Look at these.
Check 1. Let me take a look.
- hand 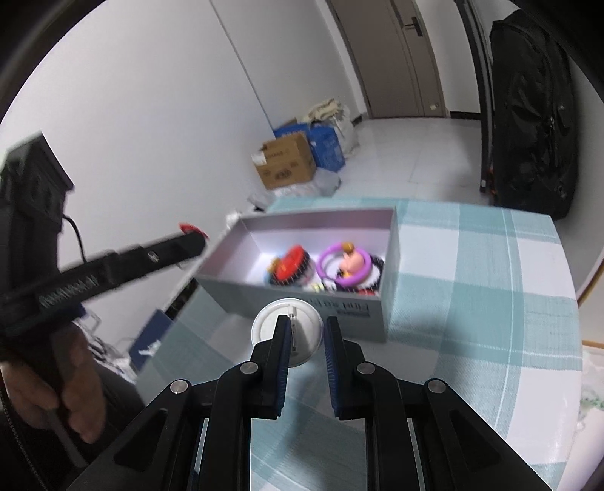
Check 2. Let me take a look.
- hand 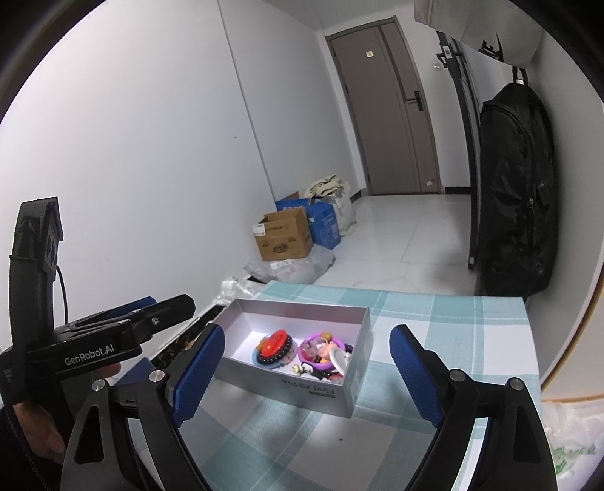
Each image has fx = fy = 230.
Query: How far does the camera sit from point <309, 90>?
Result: 166.9 cm
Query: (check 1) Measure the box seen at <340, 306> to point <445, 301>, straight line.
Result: 10.1 cm
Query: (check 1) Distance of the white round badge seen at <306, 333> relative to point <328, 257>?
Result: 14.0 cm
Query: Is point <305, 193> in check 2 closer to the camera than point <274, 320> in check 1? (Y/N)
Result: N
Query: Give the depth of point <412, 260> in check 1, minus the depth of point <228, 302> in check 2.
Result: -89.4 cm
